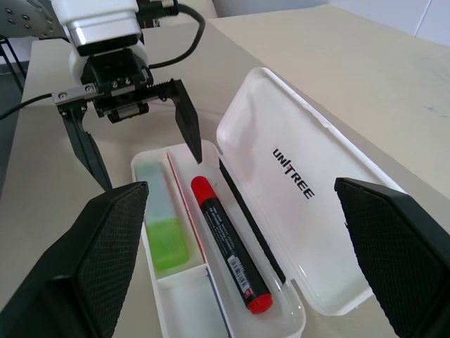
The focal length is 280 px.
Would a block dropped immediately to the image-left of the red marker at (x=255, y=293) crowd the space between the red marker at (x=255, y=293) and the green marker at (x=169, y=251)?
Yes
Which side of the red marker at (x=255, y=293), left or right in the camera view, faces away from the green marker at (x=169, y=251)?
Right
